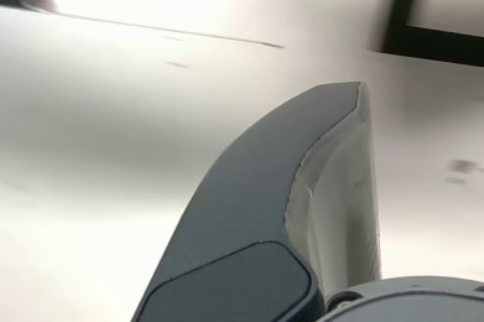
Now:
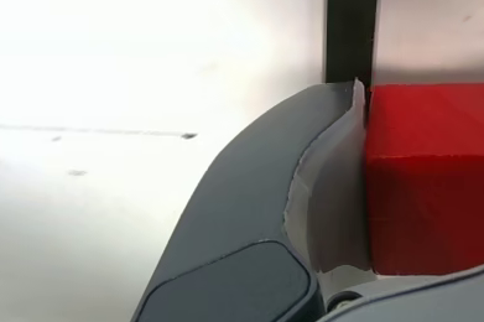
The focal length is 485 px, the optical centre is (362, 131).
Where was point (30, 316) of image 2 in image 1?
[122, 173]
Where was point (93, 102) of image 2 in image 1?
[209, 13]
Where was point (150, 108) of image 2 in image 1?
[251, 22]
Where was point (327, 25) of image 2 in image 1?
out of view
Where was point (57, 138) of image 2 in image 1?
[176, 38]
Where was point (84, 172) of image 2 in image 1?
[190, 65]
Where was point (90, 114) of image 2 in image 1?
[205, 22]
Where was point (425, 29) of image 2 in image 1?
out of view
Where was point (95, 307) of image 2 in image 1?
[175, 170]
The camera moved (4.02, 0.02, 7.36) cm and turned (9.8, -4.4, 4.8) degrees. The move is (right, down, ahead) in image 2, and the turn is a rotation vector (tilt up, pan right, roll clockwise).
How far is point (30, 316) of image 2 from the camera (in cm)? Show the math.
In image 1: (122, 173)
Lens distortion: too large to triangulate
Depth by eye ≈ 24.2 cm
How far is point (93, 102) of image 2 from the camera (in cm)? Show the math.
In image 1: (209, 13)
Lens distortion: small
Corrected for the turn = (209, 13) rotated by (-9.8, 4.4, -4.8) degrees = (247, 111)
Disparity in x = 247 − 93 = 154 px
Pixels from centre = 247 − 362 = -115 px
Depth = (focal length × move right − pixels from centre × move ahead) ÷ disparity = (485 × 4.02 − (-115) × 7.36) ÷ 154 = (1949.7 − (-846.4)) ÷ 154 = 2796.1 ÷ 154 = 18.2 cm
